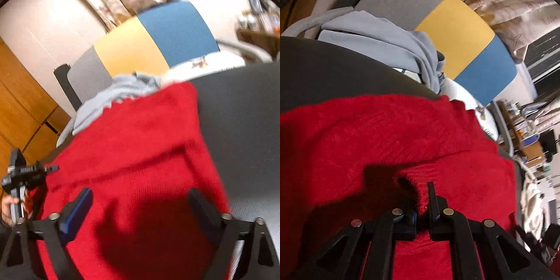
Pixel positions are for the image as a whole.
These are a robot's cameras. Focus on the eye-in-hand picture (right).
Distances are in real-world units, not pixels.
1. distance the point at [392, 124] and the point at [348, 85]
9.3 cm
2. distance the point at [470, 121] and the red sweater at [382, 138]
21.1 cm
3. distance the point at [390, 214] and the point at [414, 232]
1.9 cm
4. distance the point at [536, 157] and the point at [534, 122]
84.8 cm
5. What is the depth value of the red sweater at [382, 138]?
14.8 cm
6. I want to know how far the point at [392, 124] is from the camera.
16.2 cm
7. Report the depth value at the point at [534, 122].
118.6 cm
